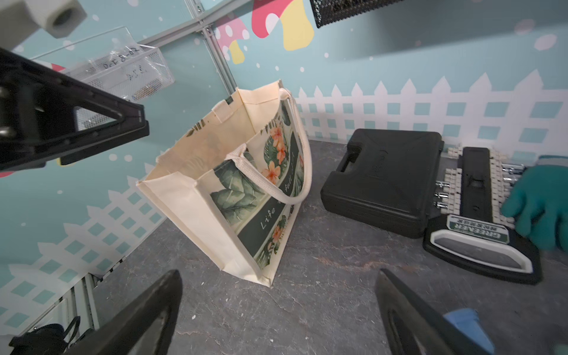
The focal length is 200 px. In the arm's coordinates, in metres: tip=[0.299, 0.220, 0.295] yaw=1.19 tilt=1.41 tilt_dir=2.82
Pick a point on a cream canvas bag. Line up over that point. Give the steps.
Cream canvas bag: pixel (229, 184)
Spot straight below the gripper: below the image
Offset right in the image ~ -0.095 m
Offset up in the image ~ 0.169 m
Image right, in the arm's axes = (cos(yaw), sin(yaw)) = (cos(1.19), sin(1.19)) = (0.372, 0.928)
Image up, in the arm's axes = (-sin(yaw), cos(yaw)) = (-0.928, 0.372)
Move = offset right * image right + offset up * image up = -0.095 * (0.372, 0.928) + 0.169 * (-0.928, 0.372) = (-0.192, -0.025) m
Goal = tip + move = (0.299, 0.220) + (-0.192, -0.025) = (0.107, 0.195) m
Length of the move = sqrt((-0.192)**2 + (-0.025)**2) = 0.194 m
Lined up before the move (within 0.02 m)? 0.194 >= 0.02, so no
